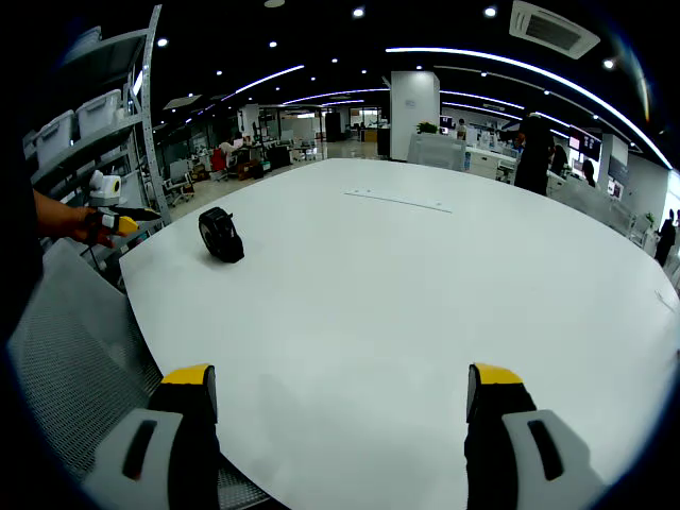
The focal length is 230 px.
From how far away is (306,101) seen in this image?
17.514 ft

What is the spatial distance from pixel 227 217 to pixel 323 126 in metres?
6.534

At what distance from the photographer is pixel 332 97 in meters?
5.265

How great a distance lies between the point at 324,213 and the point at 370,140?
625.5cm

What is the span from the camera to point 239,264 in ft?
1.134

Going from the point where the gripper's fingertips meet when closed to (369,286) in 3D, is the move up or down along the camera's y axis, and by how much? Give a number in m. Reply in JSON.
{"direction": "up", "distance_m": 0.031}

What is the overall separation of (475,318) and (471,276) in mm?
82

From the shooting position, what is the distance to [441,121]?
4913 millimetres

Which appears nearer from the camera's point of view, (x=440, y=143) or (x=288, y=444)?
(x=288, y=444)

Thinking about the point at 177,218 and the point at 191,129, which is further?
the point at 191,129

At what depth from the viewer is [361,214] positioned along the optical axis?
48.7 centimetres

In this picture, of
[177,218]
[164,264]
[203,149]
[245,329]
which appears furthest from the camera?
[203,149]

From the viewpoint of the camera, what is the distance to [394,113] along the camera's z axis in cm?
472.3

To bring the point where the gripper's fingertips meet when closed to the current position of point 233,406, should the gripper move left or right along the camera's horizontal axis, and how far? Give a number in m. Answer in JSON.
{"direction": "left", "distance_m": 0.105}

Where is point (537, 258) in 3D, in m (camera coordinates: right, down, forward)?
(0.375, -0.008, 0.316)

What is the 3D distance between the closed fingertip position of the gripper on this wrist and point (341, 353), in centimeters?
8.6

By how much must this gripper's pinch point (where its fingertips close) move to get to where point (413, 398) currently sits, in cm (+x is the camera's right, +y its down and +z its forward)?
(5.6, 5.5, 3.6)

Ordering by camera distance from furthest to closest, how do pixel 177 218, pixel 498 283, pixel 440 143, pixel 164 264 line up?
pixel 177 218
pixel 440 143
pixel 164 264
pixel 498 283

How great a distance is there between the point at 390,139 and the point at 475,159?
3.322 meters

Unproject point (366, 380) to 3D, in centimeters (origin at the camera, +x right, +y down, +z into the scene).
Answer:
(2.0, 10.6, 18.1)

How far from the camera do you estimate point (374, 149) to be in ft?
18.345

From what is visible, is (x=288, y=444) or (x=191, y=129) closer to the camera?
(x=288, y=444)

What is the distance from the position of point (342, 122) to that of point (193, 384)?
22.826 feet

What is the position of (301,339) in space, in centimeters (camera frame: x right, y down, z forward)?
(-4.5, 8.0, 22.3)

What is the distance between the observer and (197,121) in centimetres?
451.7

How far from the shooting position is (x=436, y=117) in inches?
175.04

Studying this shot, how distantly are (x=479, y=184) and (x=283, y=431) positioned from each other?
95.8 cm
